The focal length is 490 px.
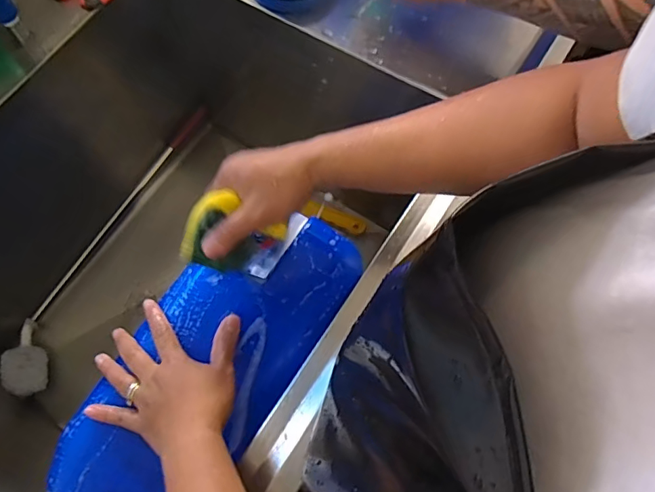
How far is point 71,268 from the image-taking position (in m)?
0.866

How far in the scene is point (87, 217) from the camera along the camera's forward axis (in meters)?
0.885

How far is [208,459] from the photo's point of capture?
35.6 cm

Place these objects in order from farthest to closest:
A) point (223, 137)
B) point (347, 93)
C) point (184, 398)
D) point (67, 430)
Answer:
1. point (223, 137)
2. point (347, 93)
3. point (67, 430)
4. point (184, 398)

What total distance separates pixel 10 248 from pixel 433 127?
29.65 inches

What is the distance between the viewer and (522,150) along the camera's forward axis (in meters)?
0.361

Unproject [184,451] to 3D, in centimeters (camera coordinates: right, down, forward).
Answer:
(-11.2, 15.9, 36.9)

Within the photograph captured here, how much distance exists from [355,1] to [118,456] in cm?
57.9

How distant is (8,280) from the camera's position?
78.1cm

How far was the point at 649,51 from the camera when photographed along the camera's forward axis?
0.841ft

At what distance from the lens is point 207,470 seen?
0.348 meters

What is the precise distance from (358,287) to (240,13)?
0.396 m

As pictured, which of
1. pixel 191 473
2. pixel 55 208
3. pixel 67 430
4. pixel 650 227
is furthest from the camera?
pixel 55 208

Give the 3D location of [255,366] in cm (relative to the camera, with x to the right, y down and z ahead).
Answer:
(-7.4, 12.2, 48.7)

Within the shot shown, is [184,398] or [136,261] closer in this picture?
[184,398]

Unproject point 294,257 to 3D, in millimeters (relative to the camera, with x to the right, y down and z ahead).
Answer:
(-36, 13, 510)

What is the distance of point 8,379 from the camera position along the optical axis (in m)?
0.725

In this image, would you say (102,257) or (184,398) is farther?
(102,257)

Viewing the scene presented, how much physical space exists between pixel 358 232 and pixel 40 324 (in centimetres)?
59.3

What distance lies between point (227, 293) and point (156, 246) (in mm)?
433

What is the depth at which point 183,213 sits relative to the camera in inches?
34.79

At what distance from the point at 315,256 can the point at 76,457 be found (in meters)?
0.303

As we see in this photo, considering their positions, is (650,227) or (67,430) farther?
(67,430)
